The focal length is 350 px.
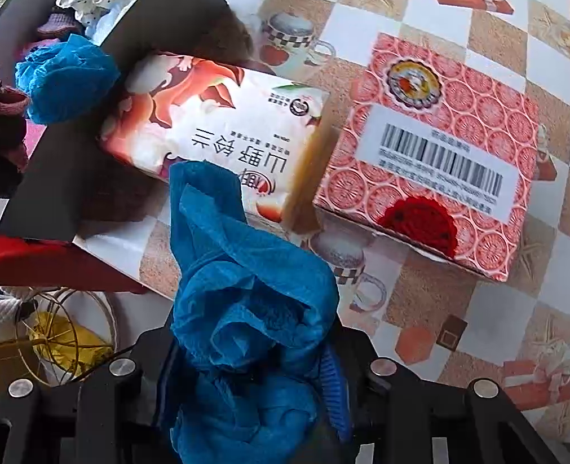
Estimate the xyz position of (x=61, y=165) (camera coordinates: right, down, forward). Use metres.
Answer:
(-0.172, -0.050, 0.224)

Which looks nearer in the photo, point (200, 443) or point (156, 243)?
point (200, 443)

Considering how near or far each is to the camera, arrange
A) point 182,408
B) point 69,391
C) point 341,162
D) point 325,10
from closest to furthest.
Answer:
point 69,391, point 182,408, point 341,162, point 325,10

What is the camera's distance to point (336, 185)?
0.118 m

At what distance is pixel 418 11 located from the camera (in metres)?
0.266

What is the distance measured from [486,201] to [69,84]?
0.240 metres

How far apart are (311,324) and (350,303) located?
0.176 meters

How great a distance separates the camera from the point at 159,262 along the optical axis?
27.8 cm

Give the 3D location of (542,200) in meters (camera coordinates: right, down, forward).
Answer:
(0.229, -0.023, 0.245)

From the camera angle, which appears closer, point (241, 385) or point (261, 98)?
point (241, 385)

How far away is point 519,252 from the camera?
24.6cm

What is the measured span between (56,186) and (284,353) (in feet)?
0.780

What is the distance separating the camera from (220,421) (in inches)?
3.47

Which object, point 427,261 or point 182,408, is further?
point 427,261

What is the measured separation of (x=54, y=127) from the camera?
0.650 ft

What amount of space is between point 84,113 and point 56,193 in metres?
0.077

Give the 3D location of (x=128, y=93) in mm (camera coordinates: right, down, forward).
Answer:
(-114, -101, 224)

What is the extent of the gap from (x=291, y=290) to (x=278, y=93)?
0.162 metres

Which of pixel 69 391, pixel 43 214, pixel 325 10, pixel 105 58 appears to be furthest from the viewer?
pixel 325 10

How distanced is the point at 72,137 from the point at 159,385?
0.732 feet

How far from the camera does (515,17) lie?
25.3 cm

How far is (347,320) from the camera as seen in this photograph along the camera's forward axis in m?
0.257

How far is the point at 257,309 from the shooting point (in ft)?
0.288
